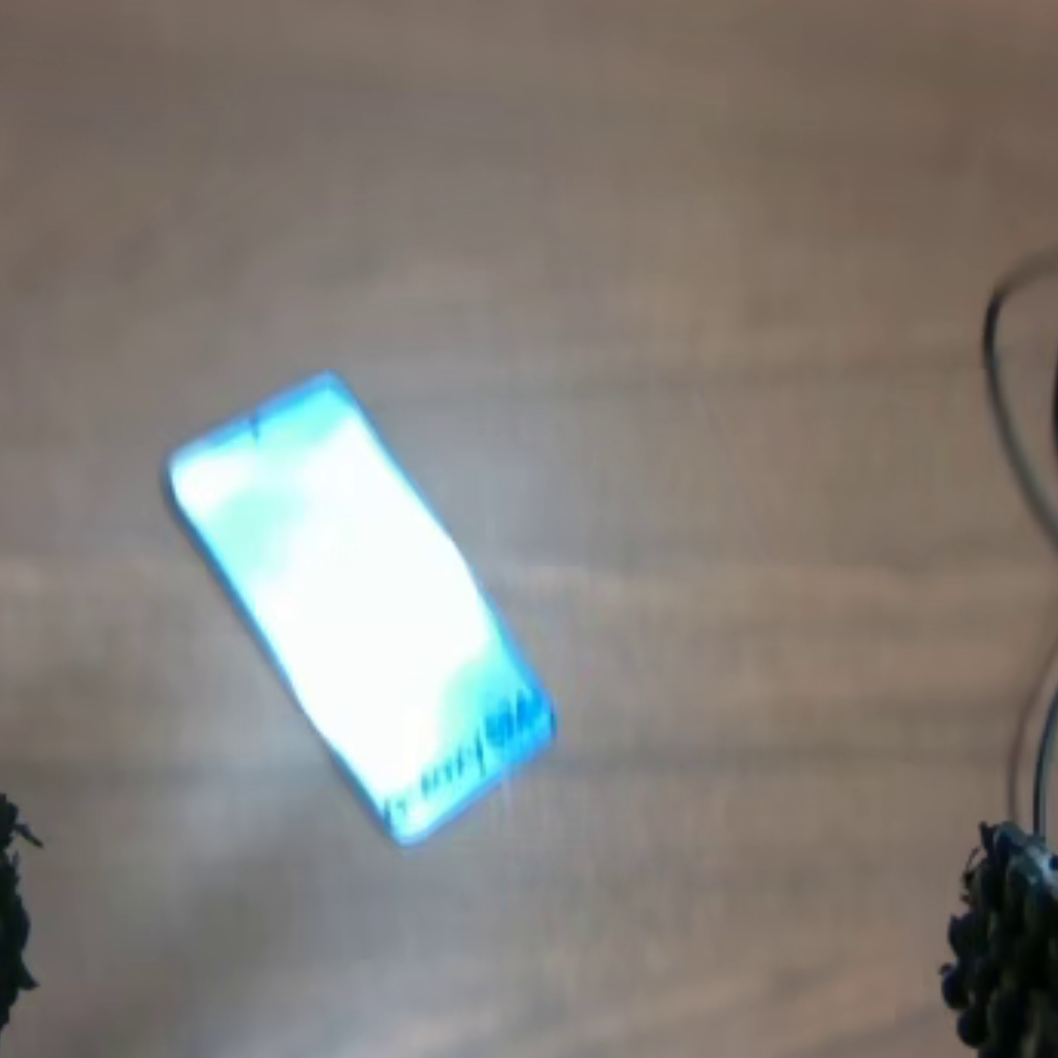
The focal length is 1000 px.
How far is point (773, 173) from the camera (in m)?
0.46
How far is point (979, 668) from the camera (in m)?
0.44
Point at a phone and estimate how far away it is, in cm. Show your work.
Location: (321, 533)
Edge pixels: (246, 415), (482, 793)
Apparent size = sqrt((482 - 246)^2 + (793 - 415)^2) = 446 px
Real size ≈ 16.3 cm
Distance from the camera = focal length * real size / apparent size = 1000 * 16.3 / 446 = 36.5 cm
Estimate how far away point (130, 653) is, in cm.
34.5
